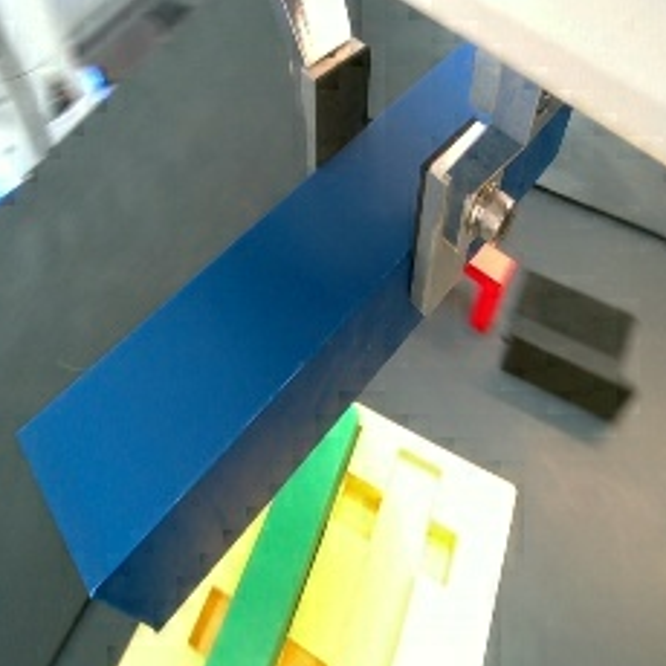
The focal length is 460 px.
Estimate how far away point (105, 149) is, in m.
0.410
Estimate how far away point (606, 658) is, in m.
0.363
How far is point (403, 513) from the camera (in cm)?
36.8
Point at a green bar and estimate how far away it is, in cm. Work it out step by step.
Location: (256, 629)
Opposite edges: (259, 542), (310, 563)
Apparent size = sqrt((310 - 259)^2 + (563 - 542)^2) = 55 px
Physical size ≈ 3.8 cm
Distance = focal length * physical size / apparent size = 460 * 3.8 / 55 = 31.8 cm
